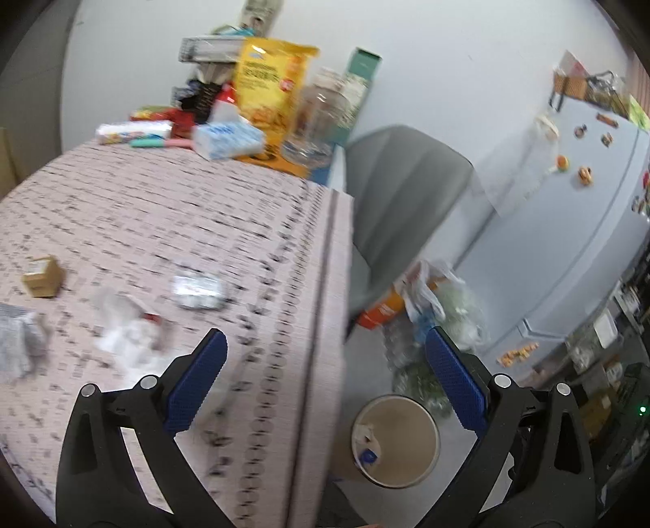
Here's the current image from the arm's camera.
how far the crumpled white tissue at (126,329) from the round tan bin at (396,441)
Roughly is fine.
=> 74 centimeters
how far the silver foil wrapper at (198,291) from the patterned tablecloth at (163,211)
Roughly is fine.
=> 17 centimeters
how far the spot at (452,189) from the spot at (262,410)
Roughly is fine.
=> 63 centimeters
how far the spot at (397,96) from the spot at (118,340)
Roughly is fine.
=> 98 centimeters
